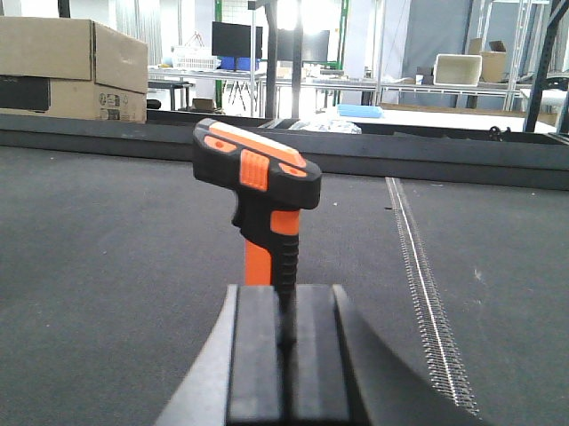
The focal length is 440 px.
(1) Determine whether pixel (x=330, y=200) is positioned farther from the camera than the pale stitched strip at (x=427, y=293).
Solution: yes
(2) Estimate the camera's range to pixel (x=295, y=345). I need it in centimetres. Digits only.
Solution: 9.3
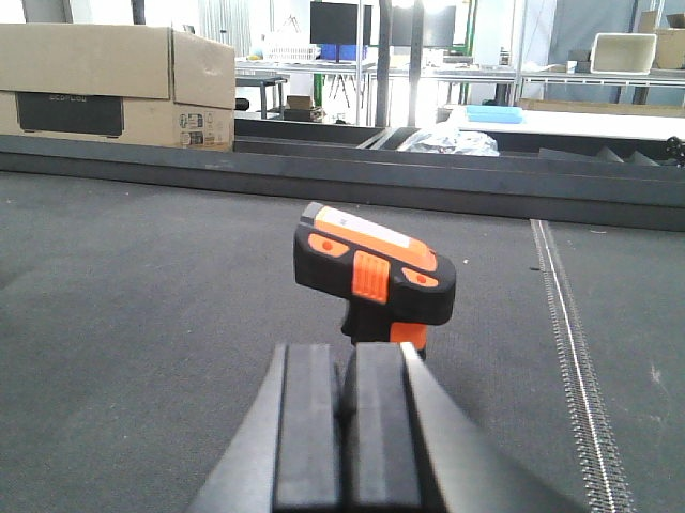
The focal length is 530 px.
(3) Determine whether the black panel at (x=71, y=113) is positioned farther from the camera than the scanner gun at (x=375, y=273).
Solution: yes
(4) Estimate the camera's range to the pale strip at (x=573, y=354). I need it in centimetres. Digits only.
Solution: 51.1
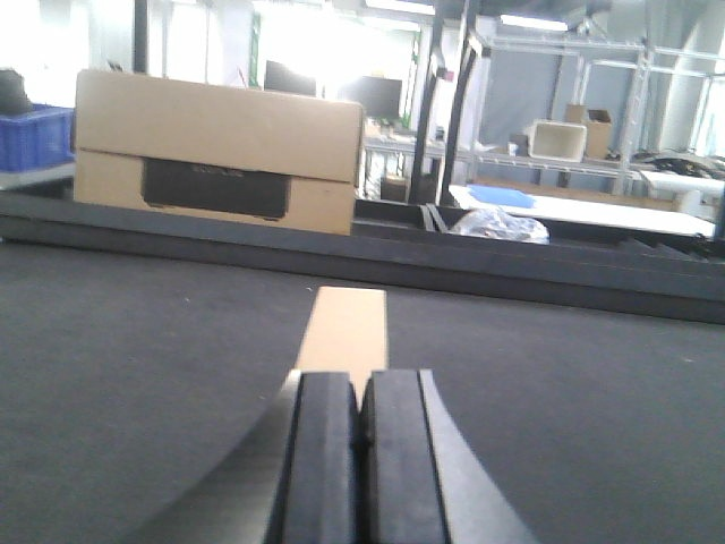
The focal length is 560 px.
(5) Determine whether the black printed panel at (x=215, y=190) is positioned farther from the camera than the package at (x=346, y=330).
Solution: yes
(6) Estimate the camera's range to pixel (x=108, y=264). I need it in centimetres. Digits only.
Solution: 91.4
